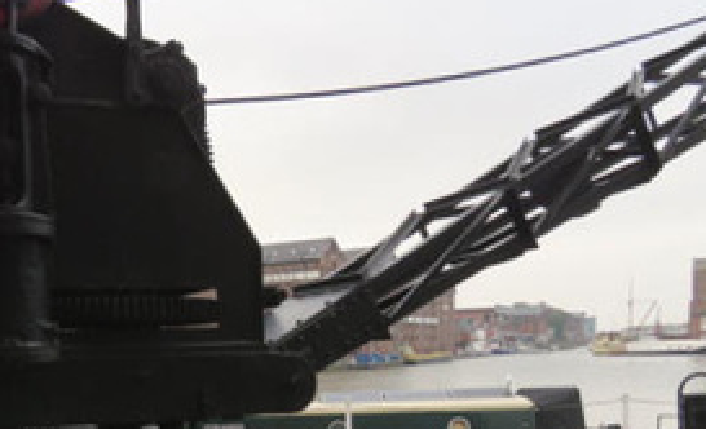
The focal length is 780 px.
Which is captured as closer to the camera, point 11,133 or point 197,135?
point 11,133

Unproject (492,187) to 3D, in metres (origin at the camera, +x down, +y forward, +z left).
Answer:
(-0.16, 5.18, -0.84)

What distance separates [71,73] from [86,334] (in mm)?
1001

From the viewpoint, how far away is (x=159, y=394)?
9.33 ft

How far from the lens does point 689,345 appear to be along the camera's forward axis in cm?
7123

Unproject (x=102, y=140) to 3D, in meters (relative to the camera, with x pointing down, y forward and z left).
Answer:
(-0.28, 2.87, 0.96)

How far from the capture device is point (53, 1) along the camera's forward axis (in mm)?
2846

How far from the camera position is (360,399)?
16.1 metres

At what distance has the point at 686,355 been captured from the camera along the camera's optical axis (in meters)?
65.2

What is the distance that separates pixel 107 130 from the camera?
113 inches

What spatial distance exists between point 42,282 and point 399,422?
12.6 metres

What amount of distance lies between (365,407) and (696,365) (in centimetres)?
4374

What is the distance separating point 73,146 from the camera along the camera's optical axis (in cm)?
282

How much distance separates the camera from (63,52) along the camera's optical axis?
2.86 metres

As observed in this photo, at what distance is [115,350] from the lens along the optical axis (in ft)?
9.25

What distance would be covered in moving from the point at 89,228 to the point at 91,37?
74cm

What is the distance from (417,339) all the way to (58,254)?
6868cm

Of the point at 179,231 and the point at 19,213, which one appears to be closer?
the point at 19,213

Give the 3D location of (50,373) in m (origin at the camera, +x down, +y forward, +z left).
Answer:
(0.58, 2.65, 1.10)

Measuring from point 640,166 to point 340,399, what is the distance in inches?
430

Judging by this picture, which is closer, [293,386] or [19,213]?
[19,213]
